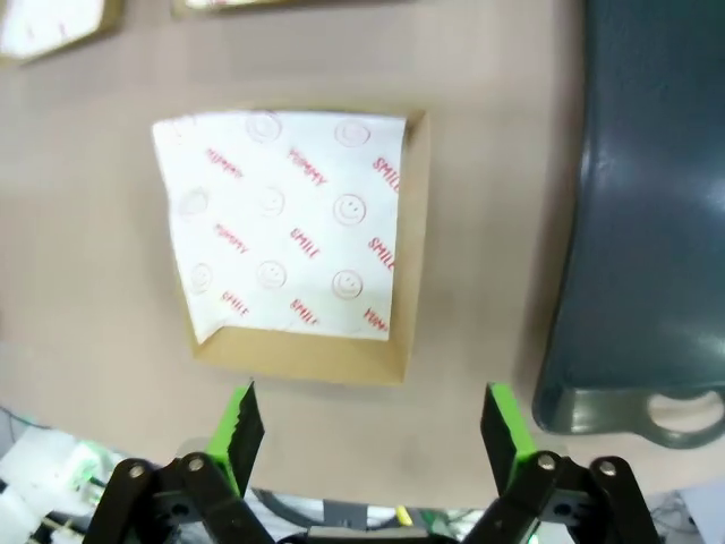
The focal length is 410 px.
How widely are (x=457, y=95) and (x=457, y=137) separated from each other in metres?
0.02

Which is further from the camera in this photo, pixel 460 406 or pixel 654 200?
pixel 460 406

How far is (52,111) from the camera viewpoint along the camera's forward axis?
0.21 m

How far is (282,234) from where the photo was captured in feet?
0.75

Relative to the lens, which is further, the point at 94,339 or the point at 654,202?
the point at 94,339

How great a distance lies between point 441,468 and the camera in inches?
11.05

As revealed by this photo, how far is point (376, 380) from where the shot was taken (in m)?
0.22

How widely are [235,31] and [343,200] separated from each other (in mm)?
116

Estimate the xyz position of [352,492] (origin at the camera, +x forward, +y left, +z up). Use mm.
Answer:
(299, 9, -168)

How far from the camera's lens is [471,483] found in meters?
0.28

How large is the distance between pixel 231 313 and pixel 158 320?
0.198 feet

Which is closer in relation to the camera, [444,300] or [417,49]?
[417,49]

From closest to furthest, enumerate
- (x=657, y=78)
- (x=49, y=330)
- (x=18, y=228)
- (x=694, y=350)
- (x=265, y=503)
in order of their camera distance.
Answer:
(x=657, y=78) < (x=694, y=350) < (x=18, y=228) < (x=49, y=330) < (x=265, y=503)

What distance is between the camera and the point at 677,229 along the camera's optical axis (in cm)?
19.5

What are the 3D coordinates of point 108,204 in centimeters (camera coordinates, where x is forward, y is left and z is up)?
(23.5, 17.1, 5.2)

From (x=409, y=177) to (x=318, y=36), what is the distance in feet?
0.30

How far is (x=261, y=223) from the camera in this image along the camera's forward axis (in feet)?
0.74

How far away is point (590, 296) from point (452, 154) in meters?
0.11

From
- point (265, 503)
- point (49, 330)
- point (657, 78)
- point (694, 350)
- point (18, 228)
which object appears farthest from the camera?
point (265, 503)

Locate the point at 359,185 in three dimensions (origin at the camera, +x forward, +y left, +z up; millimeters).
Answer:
(216, 2, 52)

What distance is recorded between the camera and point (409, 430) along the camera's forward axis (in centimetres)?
27.0

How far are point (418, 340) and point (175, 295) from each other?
16.0 cm

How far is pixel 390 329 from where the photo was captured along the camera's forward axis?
242mm
